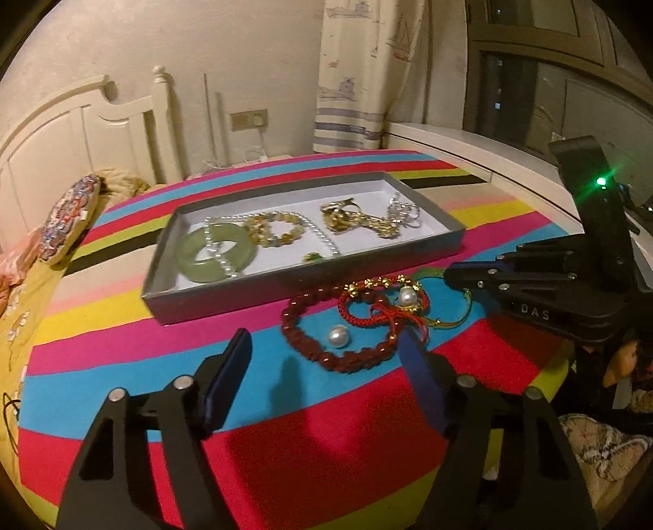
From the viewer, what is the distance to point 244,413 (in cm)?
12.5

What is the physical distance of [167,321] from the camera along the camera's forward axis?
6.71 inches

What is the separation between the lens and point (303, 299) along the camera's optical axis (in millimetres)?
190

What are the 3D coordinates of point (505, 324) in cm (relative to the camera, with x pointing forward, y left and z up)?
(16.7, -14.9, -4.7)

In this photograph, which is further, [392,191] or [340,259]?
[392,191]

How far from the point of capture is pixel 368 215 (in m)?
0.277

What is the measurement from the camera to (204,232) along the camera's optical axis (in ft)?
0.809

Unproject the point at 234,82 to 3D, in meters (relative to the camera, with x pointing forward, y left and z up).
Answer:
(0.843, 0.409, 0.834)

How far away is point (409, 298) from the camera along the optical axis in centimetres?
17.7

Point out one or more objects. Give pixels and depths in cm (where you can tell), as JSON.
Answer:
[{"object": "yellow bead bracelet", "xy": [282, 230]}, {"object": "jade bangle", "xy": [204, 253]}, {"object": "red cord bracelet", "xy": [367, 294]}, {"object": "window ledge", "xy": [469, 143]}, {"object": "grey tray", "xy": [230, 293], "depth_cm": 17.5}, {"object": "thin gold bangle", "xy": [465, 310]}]

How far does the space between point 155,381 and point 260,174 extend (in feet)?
1.339

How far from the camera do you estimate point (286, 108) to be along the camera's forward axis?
1013mm

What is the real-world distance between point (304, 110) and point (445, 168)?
859 millimetres

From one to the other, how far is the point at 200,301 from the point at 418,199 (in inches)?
10.23

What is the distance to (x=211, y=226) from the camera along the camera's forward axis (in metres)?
0.246

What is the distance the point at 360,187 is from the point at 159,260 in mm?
275

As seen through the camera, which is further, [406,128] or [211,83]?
[211,83]
